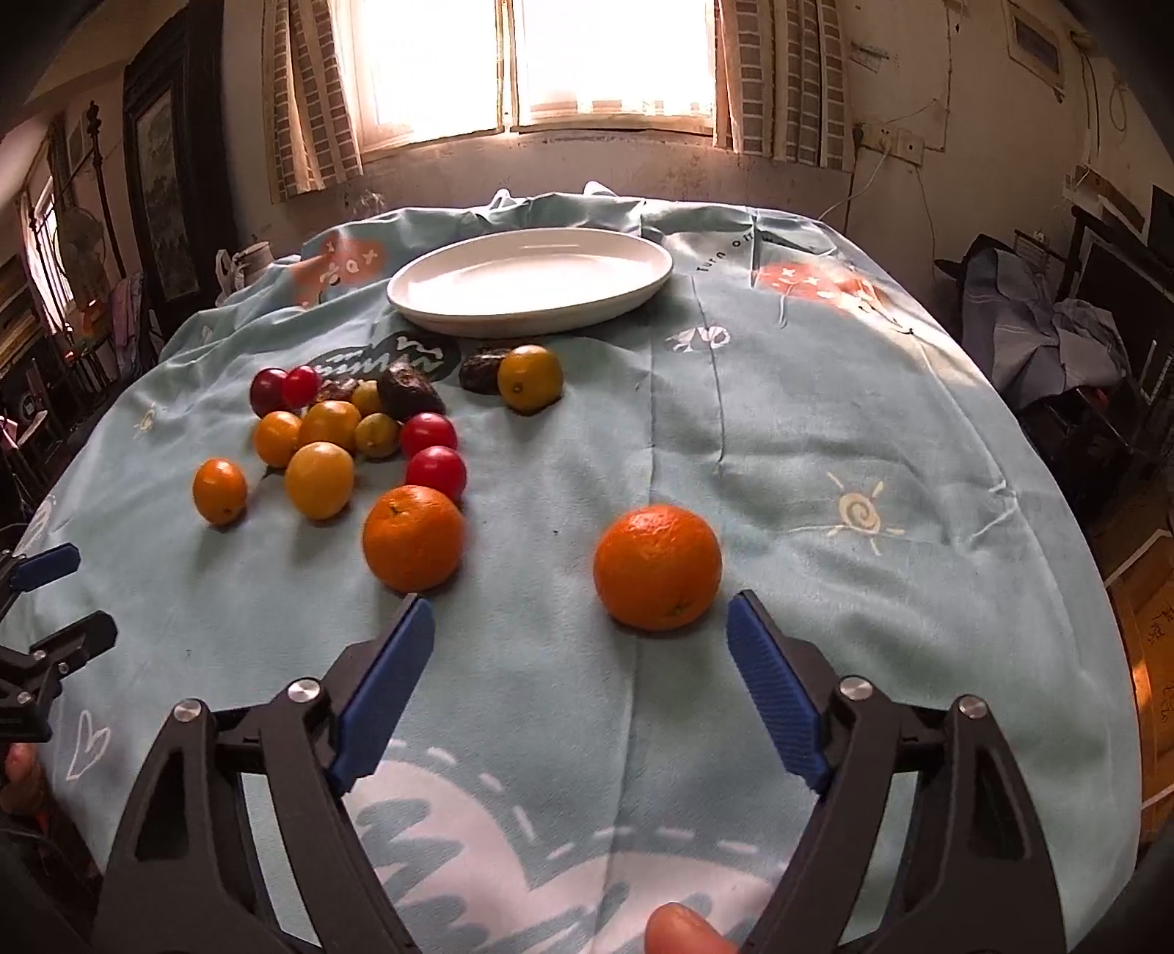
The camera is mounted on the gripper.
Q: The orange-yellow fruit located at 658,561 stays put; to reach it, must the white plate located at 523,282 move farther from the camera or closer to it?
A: closer
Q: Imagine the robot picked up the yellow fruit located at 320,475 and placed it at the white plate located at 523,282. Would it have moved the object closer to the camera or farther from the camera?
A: farther
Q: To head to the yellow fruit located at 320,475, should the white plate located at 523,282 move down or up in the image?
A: down
